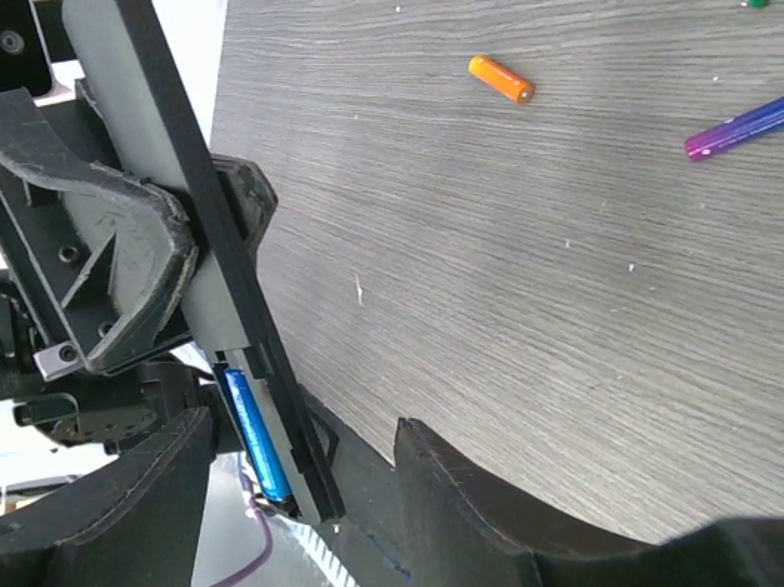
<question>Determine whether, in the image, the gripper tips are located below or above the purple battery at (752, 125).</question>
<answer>below</answer>
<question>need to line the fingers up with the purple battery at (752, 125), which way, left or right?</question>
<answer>right</answer>
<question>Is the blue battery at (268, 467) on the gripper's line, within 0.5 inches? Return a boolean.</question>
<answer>false</answer>
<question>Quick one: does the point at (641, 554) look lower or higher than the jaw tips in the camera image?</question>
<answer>lower</answer>
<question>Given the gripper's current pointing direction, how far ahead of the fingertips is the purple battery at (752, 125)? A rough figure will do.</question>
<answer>about 12 centimeters</answer>
